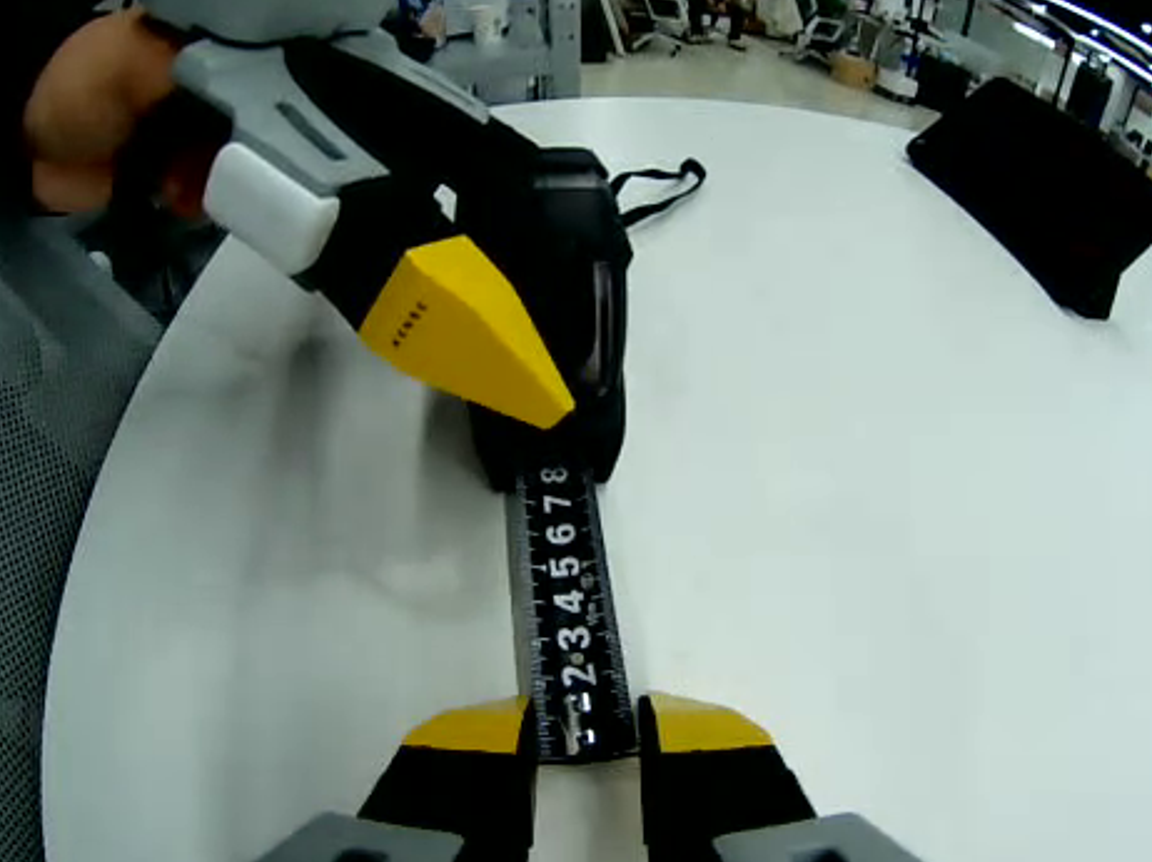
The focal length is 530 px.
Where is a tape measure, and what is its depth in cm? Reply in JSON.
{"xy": [569, 648], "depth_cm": 11.8}
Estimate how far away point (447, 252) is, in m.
0.109
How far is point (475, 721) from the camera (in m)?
0.089
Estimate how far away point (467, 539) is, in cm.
15.6
